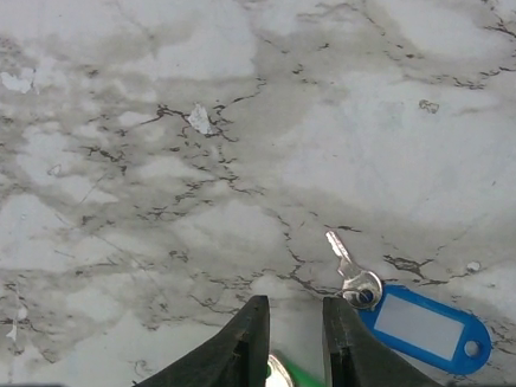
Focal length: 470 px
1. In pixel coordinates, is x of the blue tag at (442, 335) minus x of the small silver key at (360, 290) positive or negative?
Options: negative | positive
positive
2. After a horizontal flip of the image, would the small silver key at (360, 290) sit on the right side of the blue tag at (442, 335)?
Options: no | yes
yes
